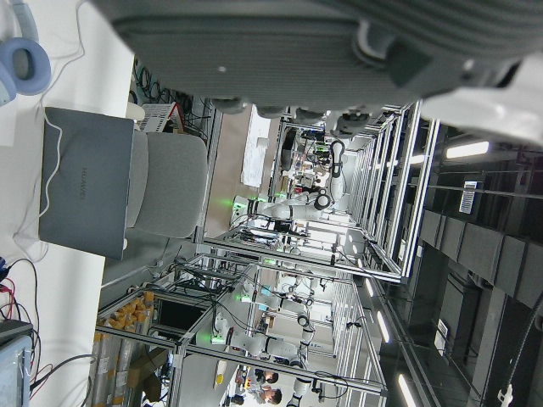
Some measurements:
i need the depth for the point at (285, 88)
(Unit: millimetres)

111 millimetres.

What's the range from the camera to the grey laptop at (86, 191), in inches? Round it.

35 inches.

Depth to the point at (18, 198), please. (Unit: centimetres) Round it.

84 centimetres.

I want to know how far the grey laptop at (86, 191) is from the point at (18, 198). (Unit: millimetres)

134 millimetres.

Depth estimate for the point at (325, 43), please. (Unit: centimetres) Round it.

9 centimetres.

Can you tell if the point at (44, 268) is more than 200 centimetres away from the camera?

No.

